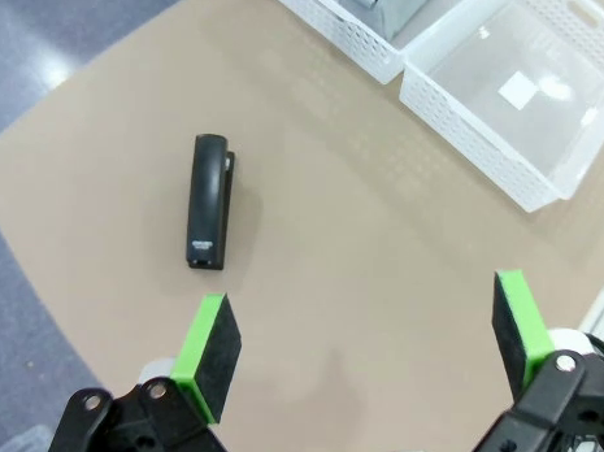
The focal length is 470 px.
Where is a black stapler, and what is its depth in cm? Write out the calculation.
Pixel: (212, 178)
Edges: (202, 267), (216, 135)
Size in the image = sqrt((216 - 202)^2 + (267 - 135)^2) = 133 px
Actual size ≈ 11.7 cm
Depth = focal length * actual size / size in the image = 470 * 11.7 / 133 = 41.3 cm
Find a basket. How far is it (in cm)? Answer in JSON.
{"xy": [524, 85], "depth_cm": 54.9}
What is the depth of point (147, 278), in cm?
40.9
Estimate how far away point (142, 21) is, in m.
1.67
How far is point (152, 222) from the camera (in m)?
0.43
